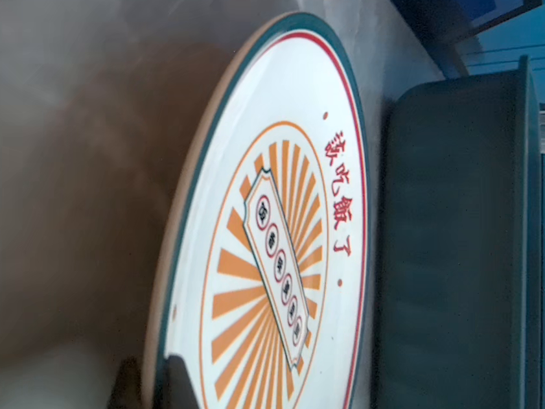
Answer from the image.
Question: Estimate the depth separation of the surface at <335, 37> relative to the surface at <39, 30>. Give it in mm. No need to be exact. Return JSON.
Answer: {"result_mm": 88}

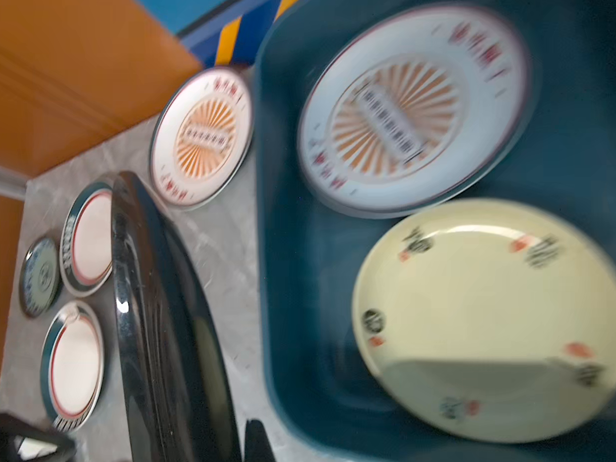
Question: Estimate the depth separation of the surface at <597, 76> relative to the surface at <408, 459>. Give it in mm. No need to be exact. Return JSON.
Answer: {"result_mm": 63}

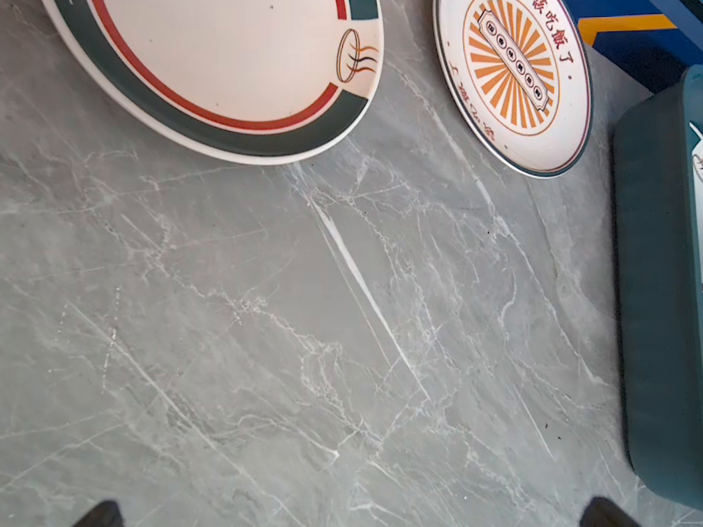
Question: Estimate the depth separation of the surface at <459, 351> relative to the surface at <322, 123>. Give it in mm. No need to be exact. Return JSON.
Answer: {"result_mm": 48}

